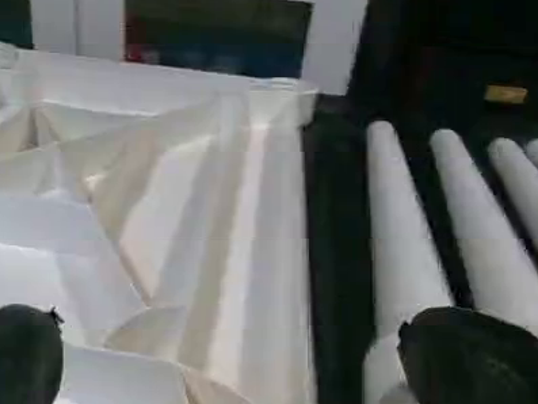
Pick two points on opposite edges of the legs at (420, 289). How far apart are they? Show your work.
Real span ≈ 3.9 cm
Opposite edges: (374, 289), (448, 290)
Span in the image = √((448 - 374)² + (290 - 289)²) = 74 px
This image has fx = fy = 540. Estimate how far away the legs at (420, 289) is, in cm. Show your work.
Distance from the camera = focal length × real span / span in the image = 540 × 3.9 / 74 = 28.5 cm
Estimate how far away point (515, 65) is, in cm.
76.1
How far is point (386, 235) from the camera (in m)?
0.350
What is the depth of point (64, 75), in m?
0.617
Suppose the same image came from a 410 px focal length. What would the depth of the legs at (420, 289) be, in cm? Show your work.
Distance from the camera = focal length × real span / span in the image = 410 × 3.9 / 74 = 21.6 cm
